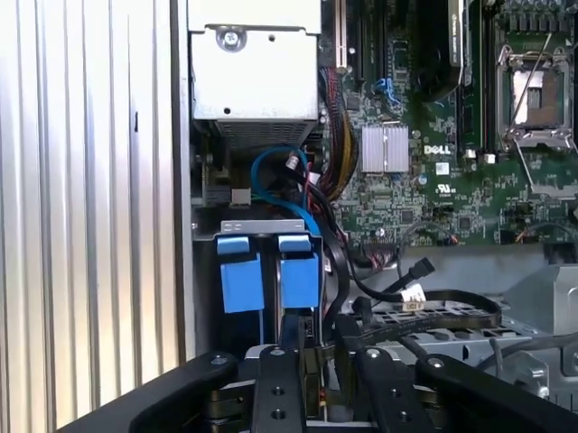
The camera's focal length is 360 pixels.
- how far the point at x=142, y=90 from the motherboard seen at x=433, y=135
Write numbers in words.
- Twenty-eight centimetres.
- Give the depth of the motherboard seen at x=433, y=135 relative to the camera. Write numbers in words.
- Thirty-three centimetres.
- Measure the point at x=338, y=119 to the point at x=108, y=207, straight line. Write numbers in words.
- Twenty-two centimetres.
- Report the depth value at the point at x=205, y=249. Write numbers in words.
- Nineteen centimetres.
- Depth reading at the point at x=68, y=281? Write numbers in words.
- Thirty-three centimetres.
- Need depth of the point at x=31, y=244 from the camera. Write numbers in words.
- Thirty-two centimetres.
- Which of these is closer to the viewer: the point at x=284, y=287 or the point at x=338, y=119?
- The point at x=284, y=287.
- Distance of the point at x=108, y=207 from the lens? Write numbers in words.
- Thirty-three centimetres.
